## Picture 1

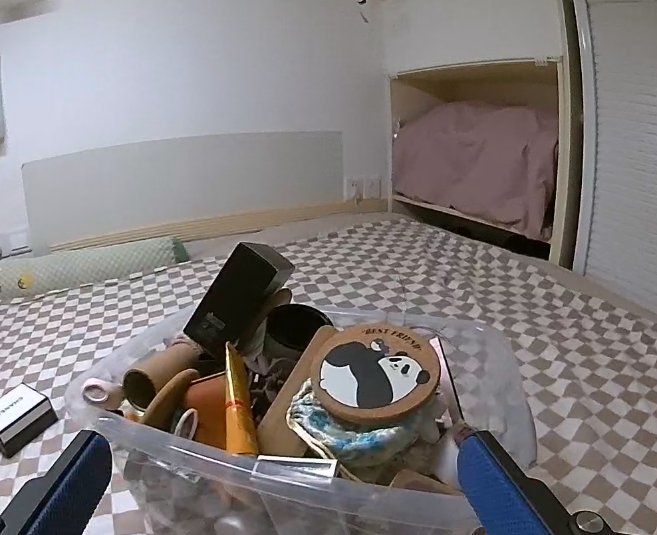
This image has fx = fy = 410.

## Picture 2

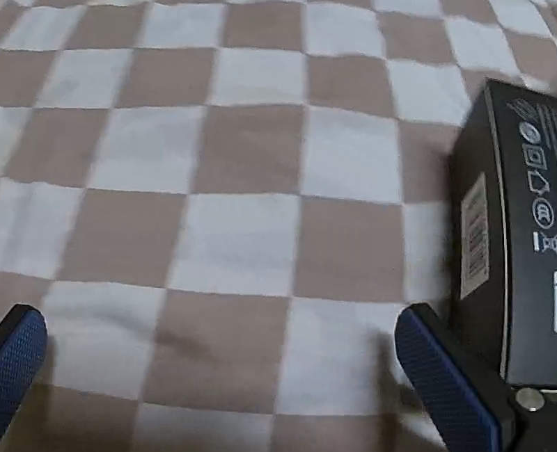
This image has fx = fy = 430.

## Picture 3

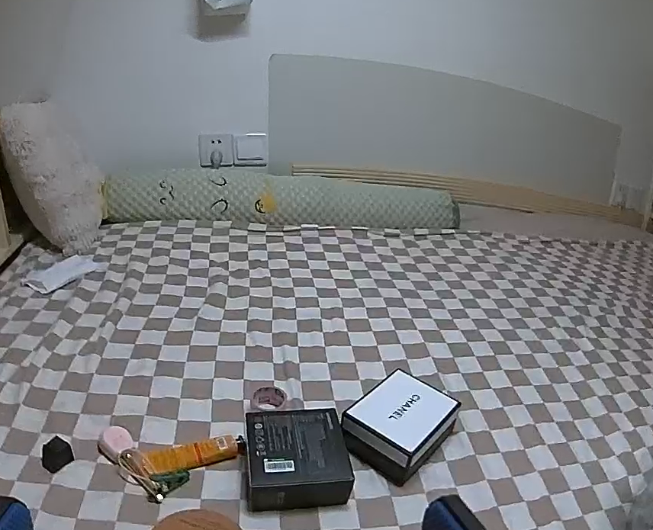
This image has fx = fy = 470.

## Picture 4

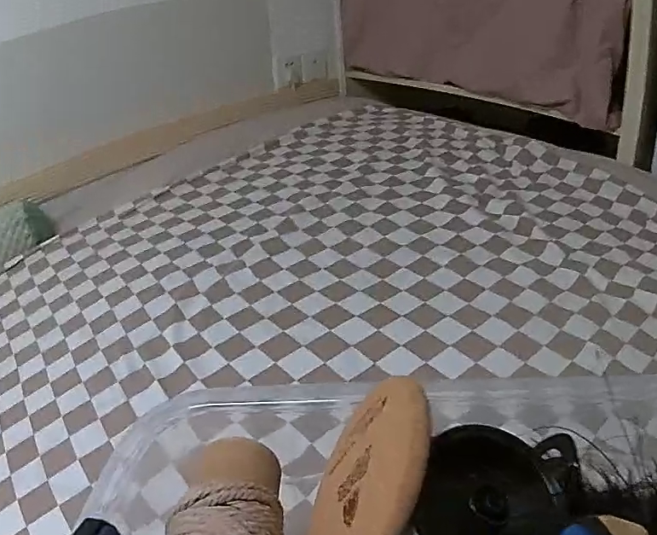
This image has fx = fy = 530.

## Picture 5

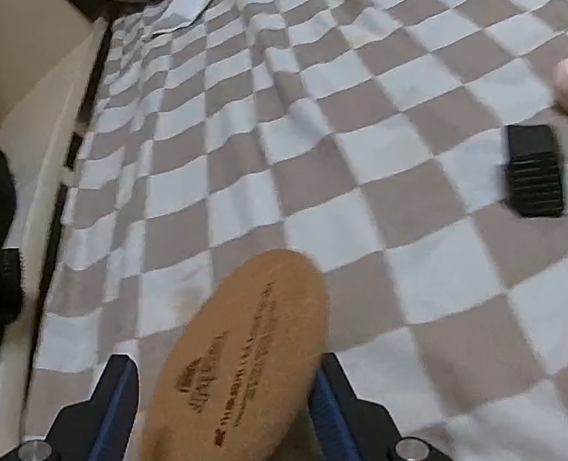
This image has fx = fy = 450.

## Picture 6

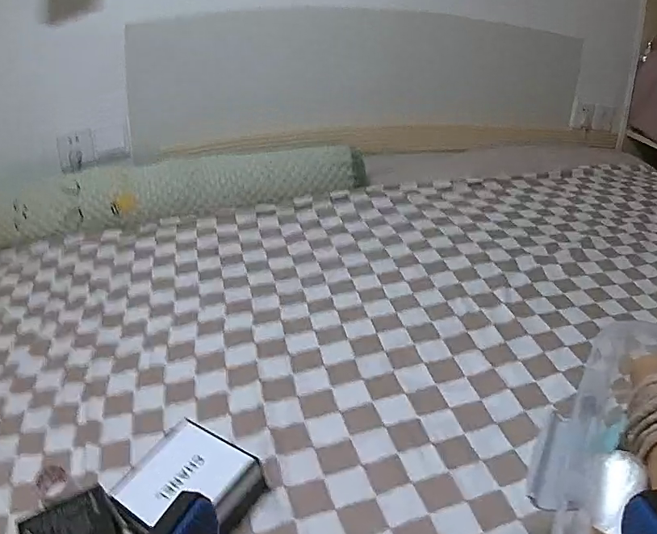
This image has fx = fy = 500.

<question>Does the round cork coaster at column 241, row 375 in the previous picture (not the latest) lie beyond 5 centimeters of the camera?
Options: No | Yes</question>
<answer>Yes</answer>
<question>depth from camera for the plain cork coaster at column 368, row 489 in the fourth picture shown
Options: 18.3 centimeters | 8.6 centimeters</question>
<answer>18.3 centimeters</answer>
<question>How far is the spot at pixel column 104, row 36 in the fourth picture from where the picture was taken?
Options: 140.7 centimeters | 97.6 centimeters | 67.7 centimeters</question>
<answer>97.6 centimeters</answer>
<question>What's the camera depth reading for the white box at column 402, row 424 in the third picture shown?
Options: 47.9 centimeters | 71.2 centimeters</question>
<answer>47.9 centimeters</answer>
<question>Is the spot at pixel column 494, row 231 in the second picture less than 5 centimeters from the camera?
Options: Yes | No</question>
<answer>No</answer>
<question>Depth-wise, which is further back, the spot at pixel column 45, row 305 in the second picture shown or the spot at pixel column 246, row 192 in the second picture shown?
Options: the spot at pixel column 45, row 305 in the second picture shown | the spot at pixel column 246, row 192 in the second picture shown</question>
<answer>the spot at pixel column 246, row 192 in the second picture shown</answer>
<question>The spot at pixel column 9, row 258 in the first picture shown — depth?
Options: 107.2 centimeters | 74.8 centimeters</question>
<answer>107.2 centimeters</answer>
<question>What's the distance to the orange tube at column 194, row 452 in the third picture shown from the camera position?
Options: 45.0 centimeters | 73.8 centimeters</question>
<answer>45.0 centimeters</answer>
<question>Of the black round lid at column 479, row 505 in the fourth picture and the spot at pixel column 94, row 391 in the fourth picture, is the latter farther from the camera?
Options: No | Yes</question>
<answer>Yes</answer>
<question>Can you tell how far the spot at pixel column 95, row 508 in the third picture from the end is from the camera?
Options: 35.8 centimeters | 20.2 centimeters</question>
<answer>20.2 centimeters</answer>
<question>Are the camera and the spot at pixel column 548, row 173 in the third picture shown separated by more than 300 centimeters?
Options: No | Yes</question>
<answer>No</answer>
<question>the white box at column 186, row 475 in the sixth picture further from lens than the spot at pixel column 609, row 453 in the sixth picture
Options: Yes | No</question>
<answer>Yes</answer>
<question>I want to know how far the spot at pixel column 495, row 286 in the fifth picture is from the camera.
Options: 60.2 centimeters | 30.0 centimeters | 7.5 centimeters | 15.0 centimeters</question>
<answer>15.0 centimeters</answer>
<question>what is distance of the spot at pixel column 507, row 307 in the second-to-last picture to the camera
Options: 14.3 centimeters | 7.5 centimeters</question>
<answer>14.3 centimeters</answer>
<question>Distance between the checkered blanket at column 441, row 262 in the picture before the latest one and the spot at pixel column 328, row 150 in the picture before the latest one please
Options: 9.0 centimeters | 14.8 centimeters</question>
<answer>9.0 centimeters</answer>
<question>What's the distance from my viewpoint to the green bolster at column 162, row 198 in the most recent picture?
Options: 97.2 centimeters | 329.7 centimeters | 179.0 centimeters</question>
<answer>97.2 centimeters</answer>
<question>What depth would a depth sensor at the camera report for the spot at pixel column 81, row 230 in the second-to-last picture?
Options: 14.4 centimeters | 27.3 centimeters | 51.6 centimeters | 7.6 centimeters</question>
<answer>27.3 centimeters</answer>
